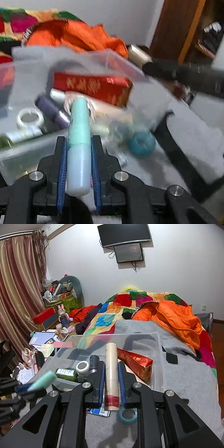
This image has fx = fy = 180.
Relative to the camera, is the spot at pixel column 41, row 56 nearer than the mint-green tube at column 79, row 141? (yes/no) no
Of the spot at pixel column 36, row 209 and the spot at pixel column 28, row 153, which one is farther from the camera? the spot at pixel column 28, row 153
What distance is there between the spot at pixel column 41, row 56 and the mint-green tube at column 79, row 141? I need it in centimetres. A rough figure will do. about 35 cm
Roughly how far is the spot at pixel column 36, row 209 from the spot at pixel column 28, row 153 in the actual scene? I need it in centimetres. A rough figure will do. about 10 cm
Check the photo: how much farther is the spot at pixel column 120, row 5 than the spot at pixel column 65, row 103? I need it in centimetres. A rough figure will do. about 161 cm
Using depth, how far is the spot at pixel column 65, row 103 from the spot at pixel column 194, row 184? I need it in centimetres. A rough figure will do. about 24 cm
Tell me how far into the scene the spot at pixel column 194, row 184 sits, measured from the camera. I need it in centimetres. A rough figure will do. about 24 cm
